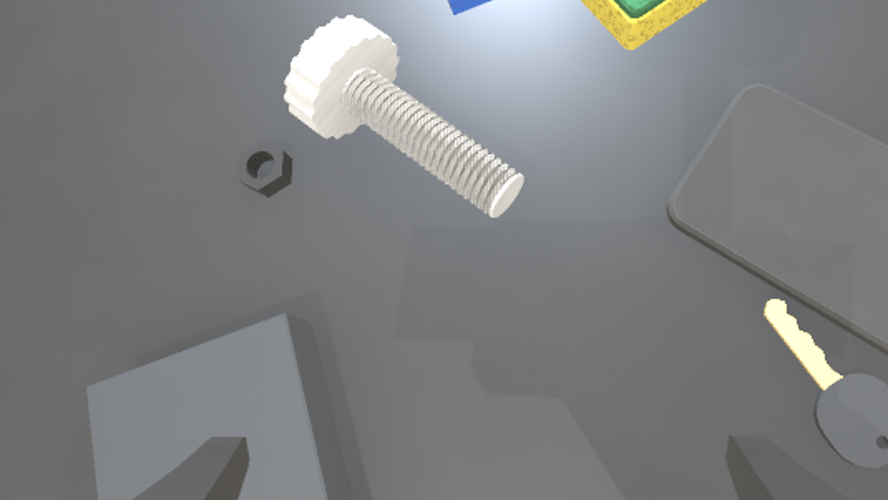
[request] In a straight line, how far is the box at (278,424) from the fingertips?
[reply] ~132 millimeters.
[request] Where's the key at (847,401) relative to the claw, left or right?
[reply] Right.
[request] my fingertips and the nut at (258,158): how far apart?
[reply] ~199 millimeters.
[request] In the wrist cam, what up/down offset separates the end effector's pointing axis from the bolt at (357,87)?
[reply] Up: 21 millimeters.
[request] In gripper-forward terms, how far away is the bolt at (357,87) from the tips?
[reply] ~160 millimeters.
[request] Operator check: the bolt at (357,87) left or right of TCP?
[reply] Left.
[request] Is the target, the phone at (857,238), left or right of where the fingers are?
[reply] Right.
[request] How much farther forward along the approach axis is the key at (847,401) than the fingertips?
[reply] ~90 millimeters.
